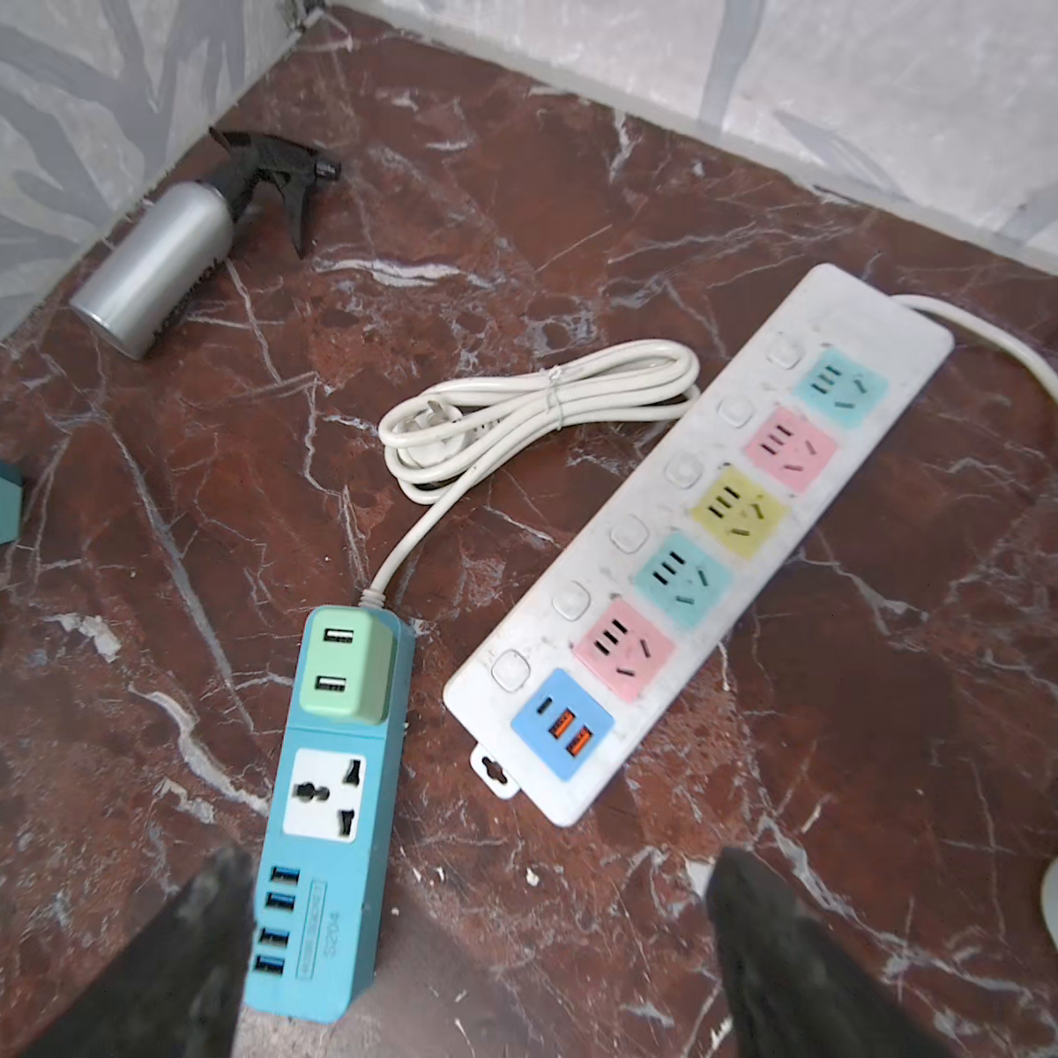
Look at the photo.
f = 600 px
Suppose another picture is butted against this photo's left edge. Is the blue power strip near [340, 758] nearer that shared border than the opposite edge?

Yes

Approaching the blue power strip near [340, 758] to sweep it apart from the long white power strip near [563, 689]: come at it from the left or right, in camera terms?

Right

